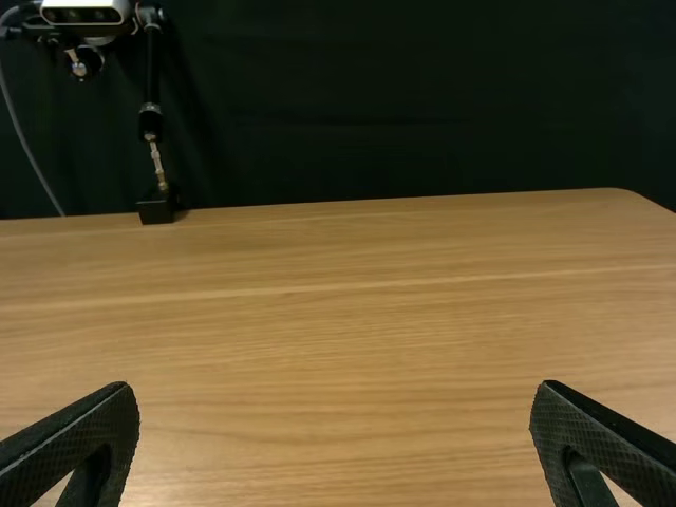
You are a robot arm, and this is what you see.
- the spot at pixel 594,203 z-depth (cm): 59.0
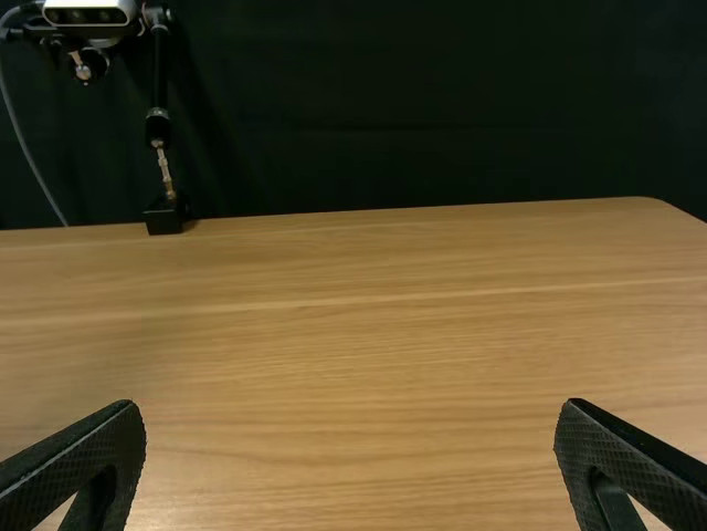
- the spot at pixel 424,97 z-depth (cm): 66.2
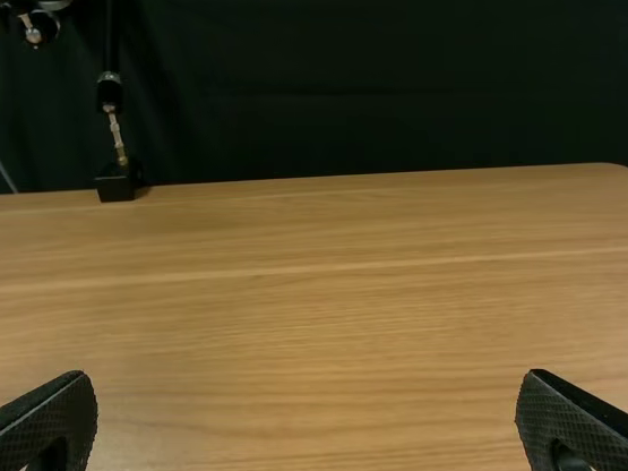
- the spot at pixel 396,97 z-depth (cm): 69.0
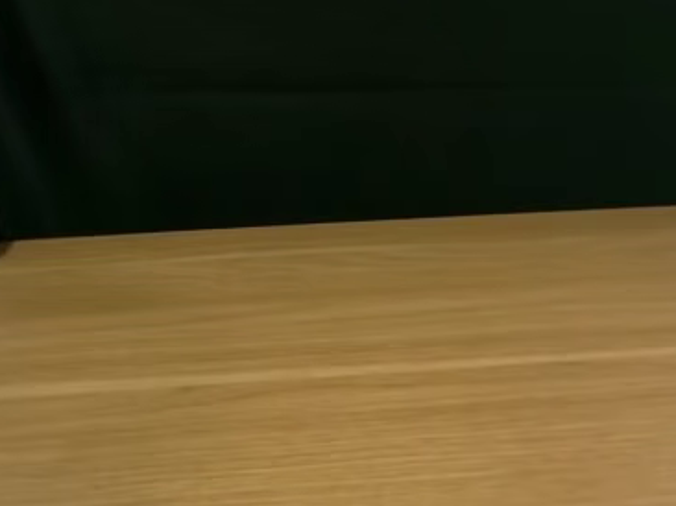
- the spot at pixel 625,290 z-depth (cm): 52.7
